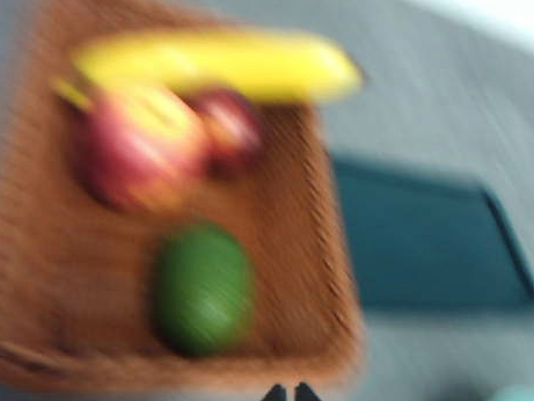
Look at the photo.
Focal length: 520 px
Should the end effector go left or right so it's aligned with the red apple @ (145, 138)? Left
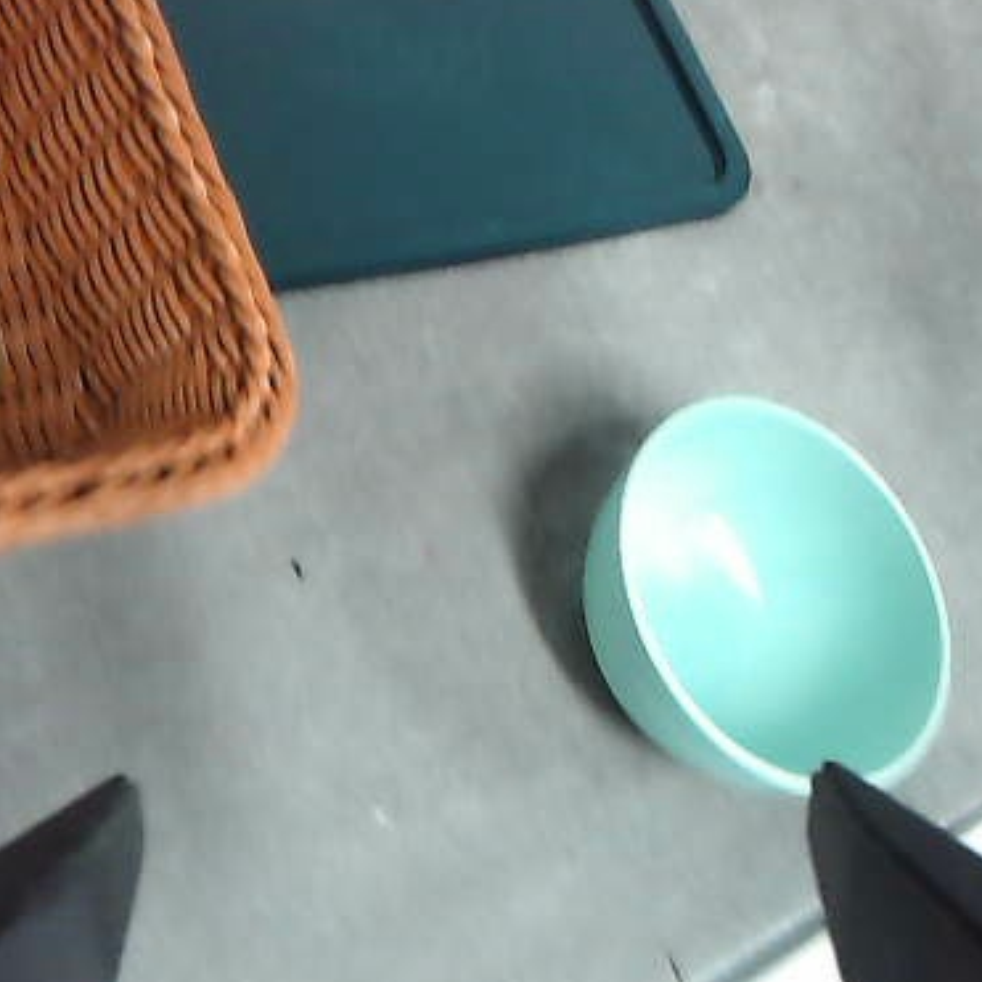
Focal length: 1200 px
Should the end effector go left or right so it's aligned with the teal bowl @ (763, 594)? Right
